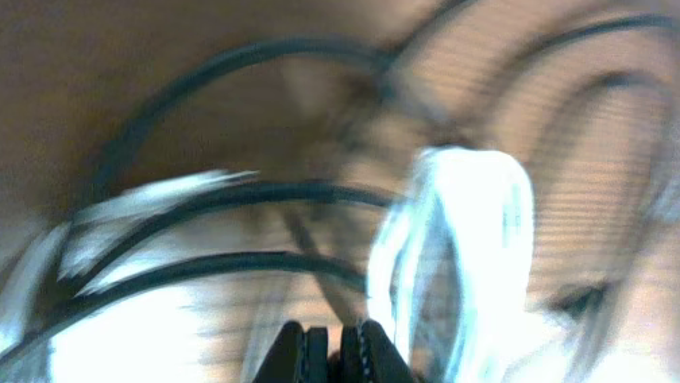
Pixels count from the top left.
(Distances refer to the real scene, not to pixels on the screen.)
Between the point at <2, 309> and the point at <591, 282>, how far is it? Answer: Roughly 30 centimetres in a straight line.
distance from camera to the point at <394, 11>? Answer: 14 centimetres or so.
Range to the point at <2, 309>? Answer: The camera is 10 centimetres from the point at <2, 309>.
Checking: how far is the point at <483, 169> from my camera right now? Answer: The point at <483, 169> sits about 18 centimetres away.
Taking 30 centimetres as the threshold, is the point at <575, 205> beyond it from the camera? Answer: no
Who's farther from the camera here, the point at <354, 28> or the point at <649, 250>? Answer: The point at <649, 250> is more distant.
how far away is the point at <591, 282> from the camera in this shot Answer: That's 28 centimetres.
